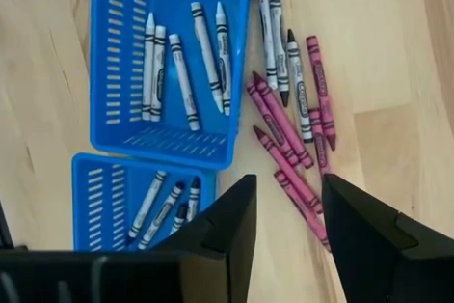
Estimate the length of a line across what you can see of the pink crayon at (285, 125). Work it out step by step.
Real size ≈ 9.1 cm
Edge pixels: (253, 71), (310, 167)
Size in pixels = √((310 - 253)² + (167 - 71)²) = 112 px
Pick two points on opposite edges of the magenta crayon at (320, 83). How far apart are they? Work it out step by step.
Real size ≈ 9.1 cm
Edge pixels: (311, 36), (333, 149)
Size in pixels = √((333 - 311)² + (149 - 36)²) = 115 px
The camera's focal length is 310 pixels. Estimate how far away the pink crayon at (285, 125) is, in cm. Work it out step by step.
Depth = focal length · real size / size in pixels = 310 · 9.1 / 112 = 25.2 cm
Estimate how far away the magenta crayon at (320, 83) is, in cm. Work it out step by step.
Depth = focal length · real size / size in pixels = 310 · 9.1 / 115 = 24.5 cm
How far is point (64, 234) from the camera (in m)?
0.326
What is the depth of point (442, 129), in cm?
23.9
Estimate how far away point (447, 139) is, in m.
0.239
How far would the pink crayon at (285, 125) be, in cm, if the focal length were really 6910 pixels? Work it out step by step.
Depth = focal length · real size / size in pixels = 6910 · 9.1 / 112 = 561.4 cm
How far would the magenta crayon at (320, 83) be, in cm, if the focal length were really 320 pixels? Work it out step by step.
Depth = focal length · real size / size in pixels = 320 · 9.1 / 115 = 25.3 cm
